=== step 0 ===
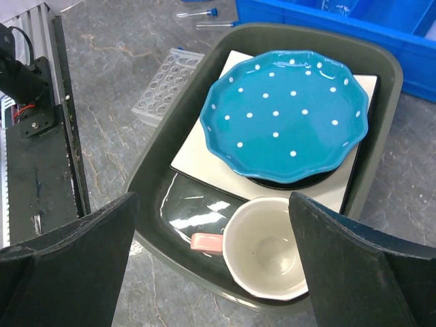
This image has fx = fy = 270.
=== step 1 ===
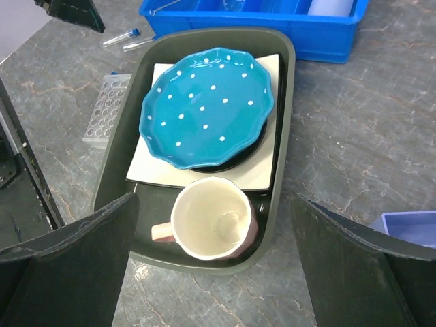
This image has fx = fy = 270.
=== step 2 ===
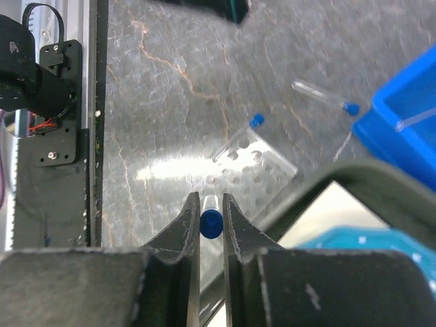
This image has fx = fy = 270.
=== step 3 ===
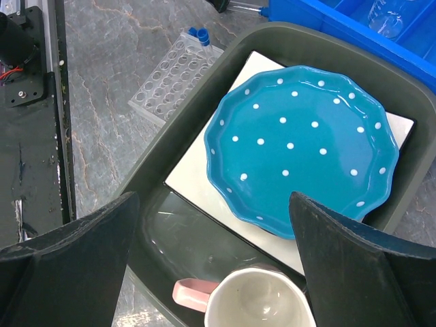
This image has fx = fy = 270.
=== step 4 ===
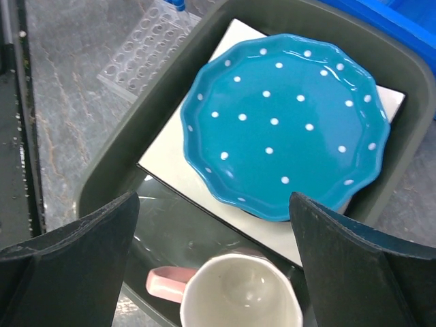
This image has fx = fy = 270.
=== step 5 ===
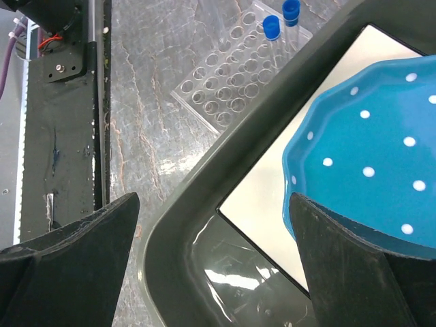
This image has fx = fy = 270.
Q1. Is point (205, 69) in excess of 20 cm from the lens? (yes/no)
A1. yes

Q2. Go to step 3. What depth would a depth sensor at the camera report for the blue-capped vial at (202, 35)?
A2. It's about 31.8 cm away.

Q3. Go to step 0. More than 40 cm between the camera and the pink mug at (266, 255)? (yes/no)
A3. no

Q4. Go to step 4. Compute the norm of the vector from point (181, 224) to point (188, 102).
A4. roughly 13.9 cm

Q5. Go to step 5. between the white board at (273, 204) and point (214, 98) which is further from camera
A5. I'd go with point (214, 98).

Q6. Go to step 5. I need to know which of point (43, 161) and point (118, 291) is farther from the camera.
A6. Point (43, 161) is further away.

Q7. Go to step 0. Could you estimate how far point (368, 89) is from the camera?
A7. Somewhere near 33.7 cm.

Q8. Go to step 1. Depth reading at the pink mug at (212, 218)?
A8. Somewhere near 34.9 cm.

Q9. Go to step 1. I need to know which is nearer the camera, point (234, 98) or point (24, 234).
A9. It's point (234, 98).

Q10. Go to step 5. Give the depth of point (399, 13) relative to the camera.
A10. 22.4 cm or so.

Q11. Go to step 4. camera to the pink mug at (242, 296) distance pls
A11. It's about 27.8 cm away.

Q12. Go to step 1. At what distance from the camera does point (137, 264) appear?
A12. 38.9 cm or so.

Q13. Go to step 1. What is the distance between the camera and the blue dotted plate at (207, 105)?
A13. Depth: 38.4 cm.

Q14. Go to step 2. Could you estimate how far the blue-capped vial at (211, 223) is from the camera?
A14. Somewhere near 13.0 cm.

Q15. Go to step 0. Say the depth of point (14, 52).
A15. That's 44.1 cm.

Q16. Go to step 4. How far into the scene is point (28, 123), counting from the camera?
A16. I'd say 36.9 cm.

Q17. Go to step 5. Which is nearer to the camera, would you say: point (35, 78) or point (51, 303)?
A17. point (51, 303)

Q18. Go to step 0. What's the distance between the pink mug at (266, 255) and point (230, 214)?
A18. approx 6.8 cm

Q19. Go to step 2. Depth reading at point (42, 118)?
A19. Somewhere near 39.0 cm.

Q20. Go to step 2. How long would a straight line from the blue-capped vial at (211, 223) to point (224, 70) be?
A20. Roughly 28.8 cm.

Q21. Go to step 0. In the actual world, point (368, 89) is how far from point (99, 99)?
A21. My estimate is 43.7 cm.

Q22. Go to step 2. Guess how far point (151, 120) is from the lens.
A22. Somewhere near 37.7 cm.

